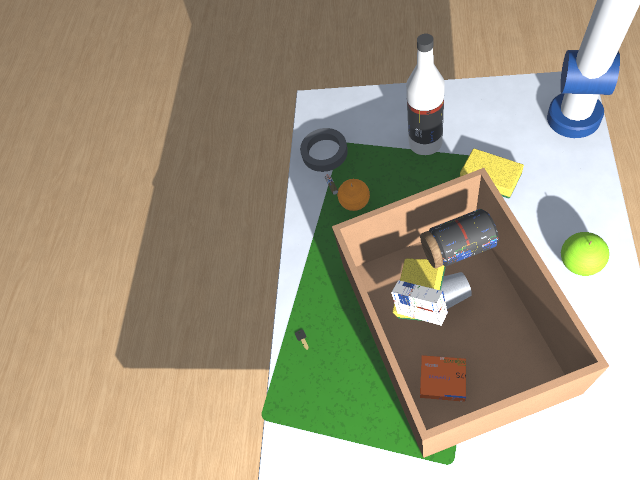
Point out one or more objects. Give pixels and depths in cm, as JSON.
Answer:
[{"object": "bottle", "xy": [425, 101], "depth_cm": 114.3}, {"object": "sponge", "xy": [497, 170], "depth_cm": 121.0}]

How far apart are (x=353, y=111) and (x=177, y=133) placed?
4.135ft

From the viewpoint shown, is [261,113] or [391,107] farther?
[261,113]

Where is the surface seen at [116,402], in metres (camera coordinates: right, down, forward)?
(-0.675, 0.539, 1.908)

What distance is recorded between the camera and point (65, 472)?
71.79 inches

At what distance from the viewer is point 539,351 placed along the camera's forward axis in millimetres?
1046

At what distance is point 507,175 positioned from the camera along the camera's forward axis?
1.201 meters

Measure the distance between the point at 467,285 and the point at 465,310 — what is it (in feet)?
0.205

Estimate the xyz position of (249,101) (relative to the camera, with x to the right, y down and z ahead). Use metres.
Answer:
(-0.302, -0.593, 2.461)

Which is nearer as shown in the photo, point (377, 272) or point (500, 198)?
point (500, 198)

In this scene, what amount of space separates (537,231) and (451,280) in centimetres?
23.3

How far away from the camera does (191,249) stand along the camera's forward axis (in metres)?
2.149

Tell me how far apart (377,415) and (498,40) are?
6.198ft

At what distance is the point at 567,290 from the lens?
1095 mm

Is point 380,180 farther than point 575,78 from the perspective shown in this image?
Yes

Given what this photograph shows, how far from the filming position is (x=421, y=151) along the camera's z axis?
1.288 meters

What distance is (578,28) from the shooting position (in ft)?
7.736

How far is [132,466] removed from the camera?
1.798 meters
